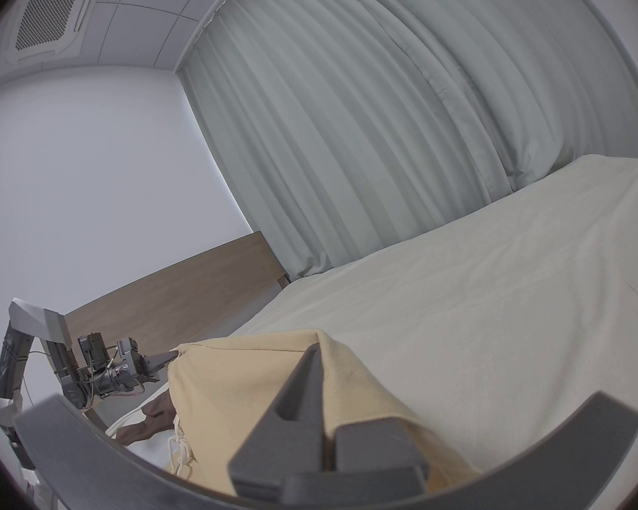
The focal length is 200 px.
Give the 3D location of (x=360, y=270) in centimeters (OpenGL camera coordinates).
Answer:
(19.3, -7.5, -90.4)

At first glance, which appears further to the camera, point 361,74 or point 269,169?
point 269,169

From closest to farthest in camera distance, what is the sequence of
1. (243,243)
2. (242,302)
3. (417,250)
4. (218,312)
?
(417,250)
(218,312)
(242,302)
(243,243)

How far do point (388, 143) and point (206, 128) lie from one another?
4.828 feet

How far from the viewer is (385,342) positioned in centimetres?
36.1

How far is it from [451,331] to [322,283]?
2.554 feet

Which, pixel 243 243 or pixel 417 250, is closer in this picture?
pixel 417 250

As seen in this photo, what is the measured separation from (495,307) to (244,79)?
5.848 feet

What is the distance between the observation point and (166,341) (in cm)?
77.2

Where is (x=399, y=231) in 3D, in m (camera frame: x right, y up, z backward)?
(0.430, 0.122, -0.996)

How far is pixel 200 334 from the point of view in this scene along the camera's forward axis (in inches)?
35.97

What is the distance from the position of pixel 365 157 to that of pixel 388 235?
0.439 m

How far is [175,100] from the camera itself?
1.255 meters

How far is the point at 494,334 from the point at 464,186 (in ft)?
2.769

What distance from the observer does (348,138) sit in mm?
922

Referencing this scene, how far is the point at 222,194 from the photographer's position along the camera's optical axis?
141.5 centimetres

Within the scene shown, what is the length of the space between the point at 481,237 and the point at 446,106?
2.025 feet

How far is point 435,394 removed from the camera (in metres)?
0.202

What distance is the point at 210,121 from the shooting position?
127.9 centimetres

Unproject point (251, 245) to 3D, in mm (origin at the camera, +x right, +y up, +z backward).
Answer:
(-483, 61, -1367)

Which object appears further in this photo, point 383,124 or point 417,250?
point 383,124

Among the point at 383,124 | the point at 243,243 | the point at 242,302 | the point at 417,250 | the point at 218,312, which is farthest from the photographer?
the point at 243,243

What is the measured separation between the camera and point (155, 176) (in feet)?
3.429
